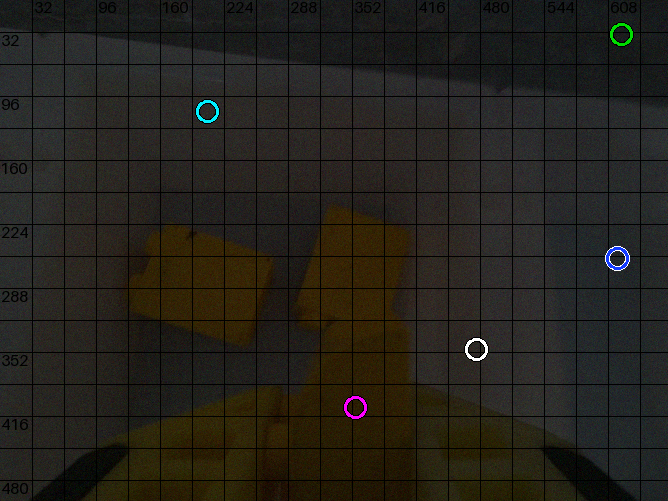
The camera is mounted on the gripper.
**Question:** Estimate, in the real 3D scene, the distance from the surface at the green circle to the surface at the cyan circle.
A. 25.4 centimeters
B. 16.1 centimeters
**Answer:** A

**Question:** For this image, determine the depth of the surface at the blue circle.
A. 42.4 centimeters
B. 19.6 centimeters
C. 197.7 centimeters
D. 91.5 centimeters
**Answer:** B

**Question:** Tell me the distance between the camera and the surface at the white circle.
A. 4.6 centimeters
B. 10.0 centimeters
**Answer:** B

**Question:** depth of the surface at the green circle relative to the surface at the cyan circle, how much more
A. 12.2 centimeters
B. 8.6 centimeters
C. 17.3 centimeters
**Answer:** A

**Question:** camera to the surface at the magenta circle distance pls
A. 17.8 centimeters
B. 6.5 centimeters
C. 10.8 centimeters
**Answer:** B

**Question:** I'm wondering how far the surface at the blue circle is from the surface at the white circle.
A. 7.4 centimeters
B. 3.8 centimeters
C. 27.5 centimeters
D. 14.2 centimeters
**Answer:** D

